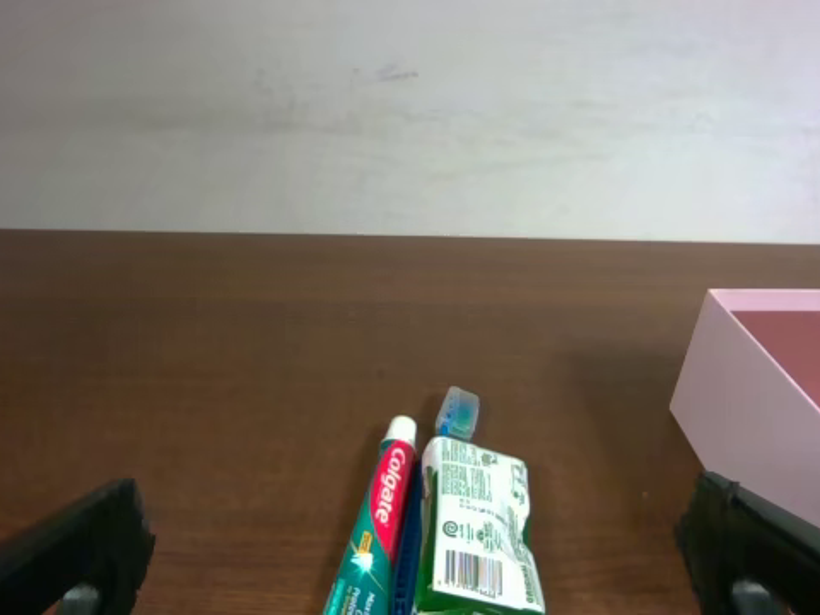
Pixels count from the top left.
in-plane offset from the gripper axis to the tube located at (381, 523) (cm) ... 2 left; 14 down
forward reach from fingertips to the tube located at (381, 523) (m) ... 0.12
